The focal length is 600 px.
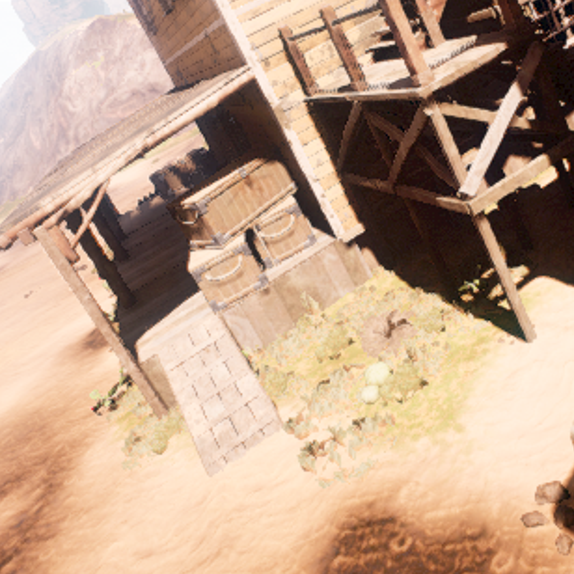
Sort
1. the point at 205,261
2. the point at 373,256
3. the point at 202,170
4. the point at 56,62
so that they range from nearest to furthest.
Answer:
the point at 205,261 → the point at 373,256 → the point at 202,170 → the point at 56,62

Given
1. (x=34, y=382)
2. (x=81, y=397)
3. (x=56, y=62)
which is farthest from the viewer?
(x=56, y=62)

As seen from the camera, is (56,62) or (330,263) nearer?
(330,263)

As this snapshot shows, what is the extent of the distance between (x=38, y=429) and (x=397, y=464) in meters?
7.99

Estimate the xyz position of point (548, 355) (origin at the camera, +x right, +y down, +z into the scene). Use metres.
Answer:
(3.01, 0.76, 6.78)

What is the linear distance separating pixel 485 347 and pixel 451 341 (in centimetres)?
54

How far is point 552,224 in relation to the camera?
9018mm

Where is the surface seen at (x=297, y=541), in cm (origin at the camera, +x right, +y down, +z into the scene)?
(16, 249, 661)

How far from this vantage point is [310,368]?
9.17 m

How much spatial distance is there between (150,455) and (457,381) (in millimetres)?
4649

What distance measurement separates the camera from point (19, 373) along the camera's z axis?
15.6 meters

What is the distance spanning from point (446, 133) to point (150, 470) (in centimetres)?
621

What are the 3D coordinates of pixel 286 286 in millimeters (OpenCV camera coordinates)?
(26, -71, 10163)

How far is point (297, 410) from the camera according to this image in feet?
27.7

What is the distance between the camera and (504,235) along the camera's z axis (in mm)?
9480

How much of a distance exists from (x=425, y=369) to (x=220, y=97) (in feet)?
16.4

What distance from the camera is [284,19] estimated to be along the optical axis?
29.3 feet

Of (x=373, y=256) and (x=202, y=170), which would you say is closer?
(x=373, y=256)

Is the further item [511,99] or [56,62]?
[56,62]

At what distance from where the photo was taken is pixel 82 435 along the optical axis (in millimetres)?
11108

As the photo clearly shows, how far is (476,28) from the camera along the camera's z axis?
9.85 m

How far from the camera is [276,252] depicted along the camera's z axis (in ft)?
34.5

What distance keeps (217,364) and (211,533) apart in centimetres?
254
